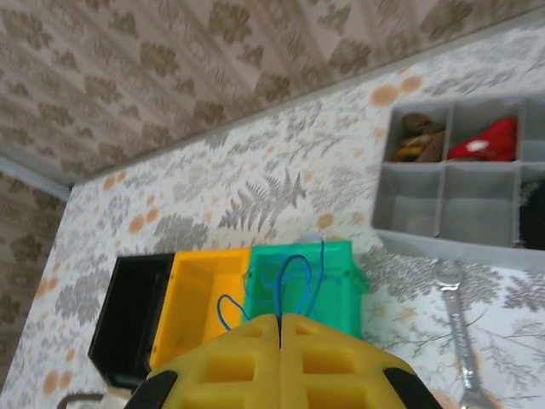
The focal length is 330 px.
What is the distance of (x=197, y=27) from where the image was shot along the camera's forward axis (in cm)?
49.5

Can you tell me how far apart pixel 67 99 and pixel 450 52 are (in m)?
0.667

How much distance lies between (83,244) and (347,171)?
577 millimetres

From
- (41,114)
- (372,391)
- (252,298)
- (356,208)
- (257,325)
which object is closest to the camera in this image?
(372,391)

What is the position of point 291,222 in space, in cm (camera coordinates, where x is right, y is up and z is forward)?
(2.4, -2.7, 47.8)

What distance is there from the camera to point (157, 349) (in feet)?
1.292

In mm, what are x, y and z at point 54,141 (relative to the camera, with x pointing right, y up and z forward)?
(-496, 140, 740)

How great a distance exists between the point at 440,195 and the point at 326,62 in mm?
330

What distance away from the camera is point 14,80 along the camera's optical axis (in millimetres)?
590

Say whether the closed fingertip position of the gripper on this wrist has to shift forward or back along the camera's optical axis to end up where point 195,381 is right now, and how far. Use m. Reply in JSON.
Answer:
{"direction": "back", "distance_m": 0.032}

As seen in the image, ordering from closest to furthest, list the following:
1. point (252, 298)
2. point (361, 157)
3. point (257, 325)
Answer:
1. point (257, 325)
2. point (252, 298)
3. point (361, 157)

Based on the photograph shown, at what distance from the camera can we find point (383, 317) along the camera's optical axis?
14.45 inches

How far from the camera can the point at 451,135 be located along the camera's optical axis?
0.354 meters

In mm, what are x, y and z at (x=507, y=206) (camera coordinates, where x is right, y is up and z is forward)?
(247, -3, 350)

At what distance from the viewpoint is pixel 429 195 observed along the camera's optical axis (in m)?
0.387

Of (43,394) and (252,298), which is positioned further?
(43,394)

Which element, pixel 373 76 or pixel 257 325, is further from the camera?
pixel 373 76

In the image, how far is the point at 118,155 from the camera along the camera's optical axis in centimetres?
78.2

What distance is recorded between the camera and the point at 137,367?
1.606 ft

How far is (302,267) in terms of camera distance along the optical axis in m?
0.425

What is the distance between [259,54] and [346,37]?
0.453 feet

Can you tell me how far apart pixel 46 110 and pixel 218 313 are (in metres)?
0.542

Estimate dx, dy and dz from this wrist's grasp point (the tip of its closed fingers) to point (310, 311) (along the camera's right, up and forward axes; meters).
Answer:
(0.041, -0.091, 0.300)

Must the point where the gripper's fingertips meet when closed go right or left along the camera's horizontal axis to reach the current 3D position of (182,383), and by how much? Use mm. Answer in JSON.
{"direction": "left", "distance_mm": 18}

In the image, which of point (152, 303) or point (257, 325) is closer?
point (257, 325)

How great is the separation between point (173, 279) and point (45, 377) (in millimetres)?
377

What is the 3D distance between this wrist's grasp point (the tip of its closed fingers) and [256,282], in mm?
289
